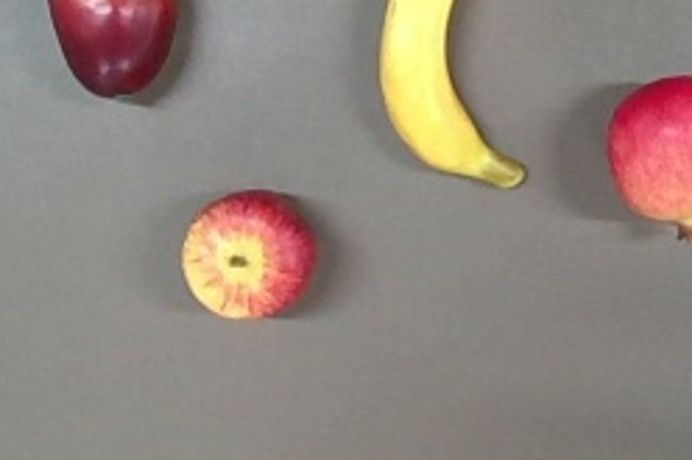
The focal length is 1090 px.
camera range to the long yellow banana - 585 millimetres.
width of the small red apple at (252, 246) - 69 millimetres.
